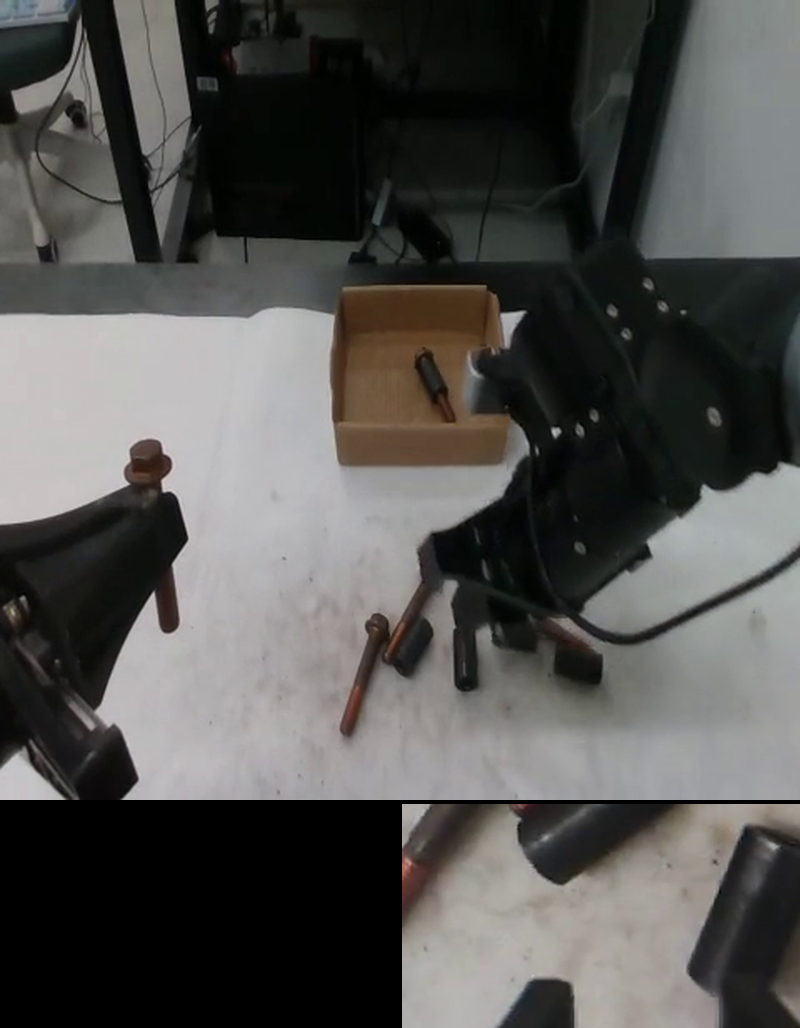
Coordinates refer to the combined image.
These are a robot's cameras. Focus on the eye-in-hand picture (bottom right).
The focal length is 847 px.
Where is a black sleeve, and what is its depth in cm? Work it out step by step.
Pixel: (752, 908)
Edge pixels: (715, 900), (793, 932)
Apparent size = √((793 − 715)² + (932 − 900)²) = 84 px
Real size ≈ 1.7 cm
Depth = focal length × real size / apparent size = 847 × 1.7 / 84 = 17.1 cm
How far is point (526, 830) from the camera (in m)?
0.183
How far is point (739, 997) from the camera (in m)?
0.109
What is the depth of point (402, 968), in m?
0.211
